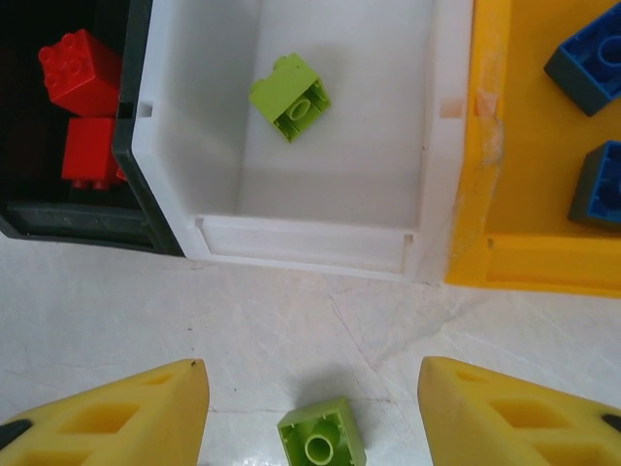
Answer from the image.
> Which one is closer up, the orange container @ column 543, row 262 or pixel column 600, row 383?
The orange container @ column 543, row 262.
